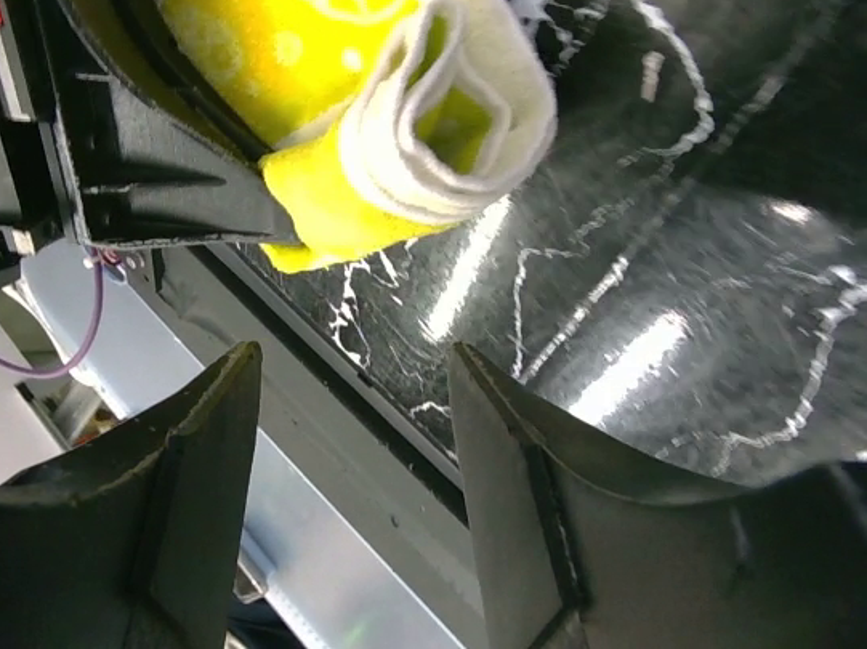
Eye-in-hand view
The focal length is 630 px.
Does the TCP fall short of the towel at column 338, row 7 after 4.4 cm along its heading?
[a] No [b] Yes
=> [b]
